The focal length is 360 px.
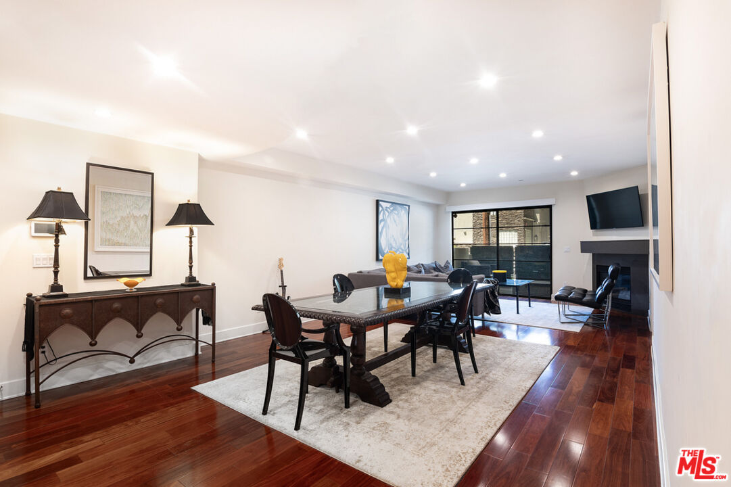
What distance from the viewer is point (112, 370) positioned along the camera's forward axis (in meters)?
3.71

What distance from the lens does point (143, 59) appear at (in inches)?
96.6

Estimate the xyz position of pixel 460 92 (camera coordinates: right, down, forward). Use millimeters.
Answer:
(855, -1355, 3256)

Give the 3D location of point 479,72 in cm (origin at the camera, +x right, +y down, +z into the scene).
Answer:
(90, -136, 287)

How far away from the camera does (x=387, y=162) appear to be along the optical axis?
20.0 ft

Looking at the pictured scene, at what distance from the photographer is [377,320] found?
2.52 meters

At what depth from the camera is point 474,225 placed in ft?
31.2

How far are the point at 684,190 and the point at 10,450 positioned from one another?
3.73m

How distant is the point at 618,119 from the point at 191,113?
450cm

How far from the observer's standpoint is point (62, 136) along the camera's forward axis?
347 centimetres

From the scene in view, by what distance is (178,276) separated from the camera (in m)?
4.30

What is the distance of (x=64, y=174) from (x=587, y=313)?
761 cm

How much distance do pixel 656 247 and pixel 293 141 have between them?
399cm

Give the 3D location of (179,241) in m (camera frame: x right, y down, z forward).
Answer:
(-2.22, -0.02, 4.34)

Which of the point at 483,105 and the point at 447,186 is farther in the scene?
the point at 447,186

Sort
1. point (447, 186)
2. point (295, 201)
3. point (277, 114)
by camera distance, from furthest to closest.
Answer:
point (447, 186)
point (295, 201)
point (277, 114)

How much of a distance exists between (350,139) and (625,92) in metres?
2.94

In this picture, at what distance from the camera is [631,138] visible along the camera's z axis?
477 cm

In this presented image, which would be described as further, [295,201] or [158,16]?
[295,201]

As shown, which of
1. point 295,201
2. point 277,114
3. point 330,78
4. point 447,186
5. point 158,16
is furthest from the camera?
point 447,186

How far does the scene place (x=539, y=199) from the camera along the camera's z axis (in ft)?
27.5

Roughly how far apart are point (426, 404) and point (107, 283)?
11.2ft

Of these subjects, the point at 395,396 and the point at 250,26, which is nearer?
the point at 250,26
